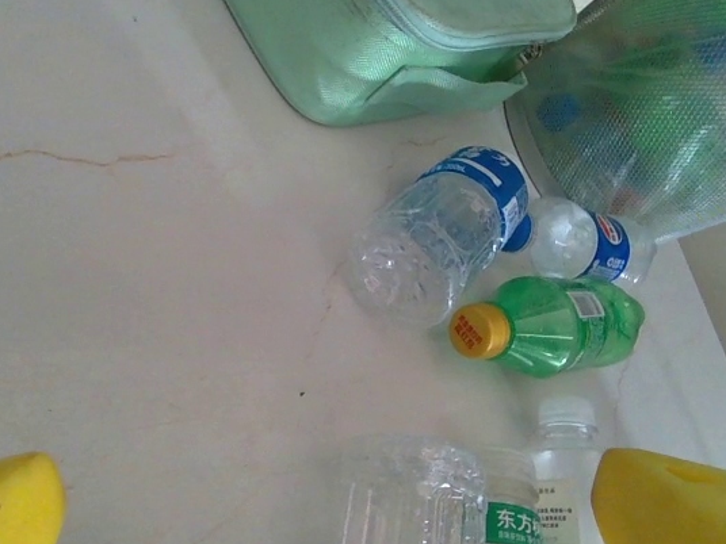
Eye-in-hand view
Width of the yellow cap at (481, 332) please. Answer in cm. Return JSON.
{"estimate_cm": 3.1}
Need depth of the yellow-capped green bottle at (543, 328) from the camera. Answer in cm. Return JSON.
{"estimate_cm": 29.4}
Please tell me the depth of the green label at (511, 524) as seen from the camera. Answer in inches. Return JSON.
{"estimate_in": 9.4}
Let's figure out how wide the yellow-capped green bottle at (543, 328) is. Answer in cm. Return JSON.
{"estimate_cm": 5.7}
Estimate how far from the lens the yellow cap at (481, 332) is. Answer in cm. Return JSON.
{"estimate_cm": 27.9}
